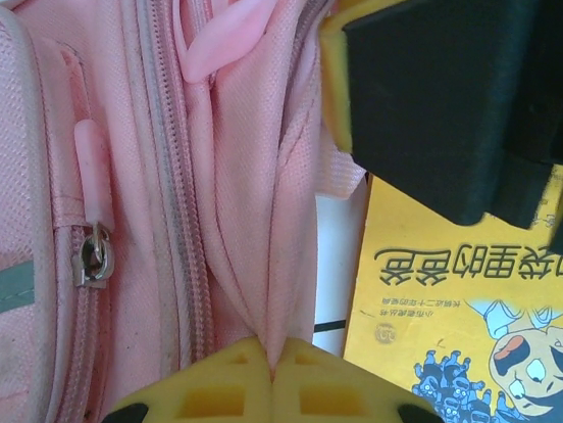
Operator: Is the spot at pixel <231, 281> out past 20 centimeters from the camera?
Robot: no
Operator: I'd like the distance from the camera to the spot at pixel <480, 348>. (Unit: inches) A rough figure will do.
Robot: 7 inches, roughly.
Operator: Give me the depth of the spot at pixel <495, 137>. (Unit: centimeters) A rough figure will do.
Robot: 9 centimeters.
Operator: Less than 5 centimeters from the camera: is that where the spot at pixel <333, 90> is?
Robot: no
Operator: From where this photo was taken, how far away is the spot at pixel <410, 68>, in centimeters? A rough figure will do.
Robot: 8 centimeters.
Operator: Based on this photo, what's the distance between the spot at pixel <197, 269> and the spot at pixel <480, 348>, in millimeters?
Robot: Around 142 millimeters, point to point.
